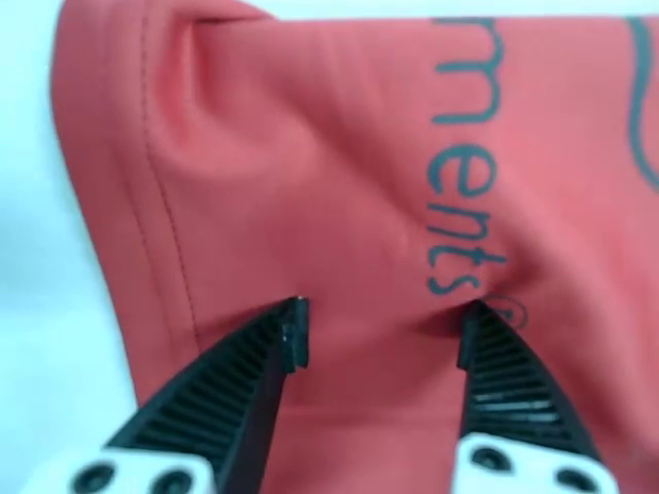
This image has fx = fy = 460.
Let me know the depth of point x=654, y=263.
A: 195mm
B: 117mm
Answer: B
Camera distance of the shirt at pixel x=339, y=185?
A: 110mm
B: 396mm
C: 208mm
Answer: A
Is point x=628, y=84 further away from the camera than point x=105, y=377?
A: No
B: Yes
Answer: A
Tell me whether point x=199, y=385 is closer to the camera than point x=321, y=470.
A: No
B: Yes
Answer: B
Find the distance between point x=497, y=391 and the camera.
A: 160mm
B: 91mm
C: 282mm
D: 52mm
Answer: B
